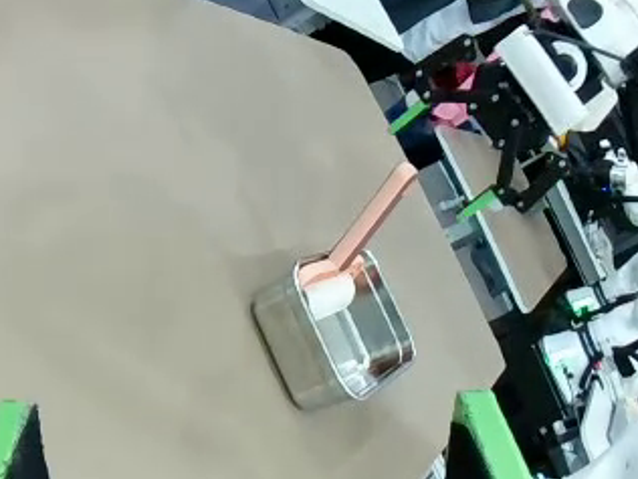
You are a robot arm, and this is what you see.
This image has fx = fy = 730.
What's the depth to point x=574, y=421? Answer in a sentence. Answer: It's about 1999 millimeters away.
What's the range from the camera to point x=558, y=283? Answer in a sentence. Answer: I'd estimate 2695 millimeters.
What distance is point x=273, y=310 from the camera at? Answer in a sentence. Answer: That's 600 millimeters.
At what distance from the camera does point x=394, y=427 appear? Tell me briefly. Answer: Around 739 millimeters.
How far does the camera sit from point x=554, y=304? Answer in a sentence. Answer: I'd estimate 2409 millimeters.
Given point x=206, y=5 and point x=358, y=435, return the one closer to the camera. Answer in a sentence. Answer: Point x=358, y=435 is nearer.
